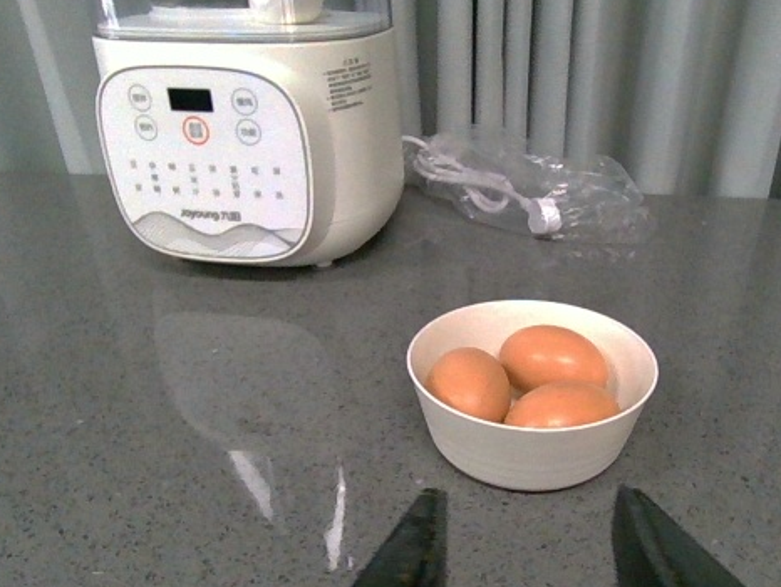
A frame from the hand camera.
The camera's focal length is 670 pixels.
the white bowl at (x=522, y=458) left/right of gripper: right
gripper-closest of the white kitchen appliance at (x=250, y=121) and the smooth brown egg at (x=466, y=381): the smooth brown egg
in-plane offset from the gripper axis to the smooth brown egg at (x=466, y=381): left 0.7 cm, down 9.6 cm
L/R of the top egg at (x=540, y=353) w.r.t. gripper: right
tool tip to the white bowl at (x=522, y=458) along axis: 14.9 cm
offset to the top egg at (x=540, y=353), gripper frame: right 3.1 cm, down 9.9 cm, forward 22.1 cm
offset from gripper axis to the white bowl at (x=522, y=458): right 1.7 cm, down 11.0 cm
